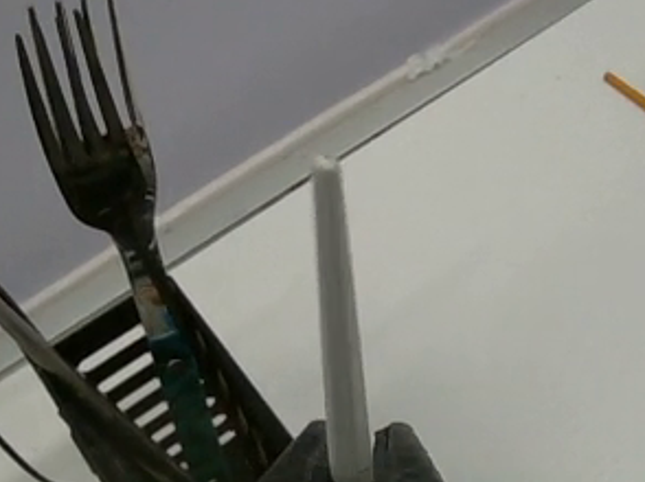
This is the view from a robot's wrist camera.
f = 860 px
If I'm looking through this camera, how far away is point <49, 288>? -> 502 millimetres
camera to point <99, 150> distance pls -> 244 millimetres
Which one is more distant from the lens: point <402, 472> or point <534, 244>? -> Point <534, 244>
What depth does the camera see point <40, 169> at? -> 455 millimetres
Give the depth of point <538, 314> relative to the camera. -> 408 millimetres
Depth to point <115, 393>, please. -> 278 millimetres
How far do you reckon point <538, 314> is from point <99, 150>? -> 240 millimetres
What's the spatial distance between point <49, 288> and point <40, 169>? -> 79 millimetres
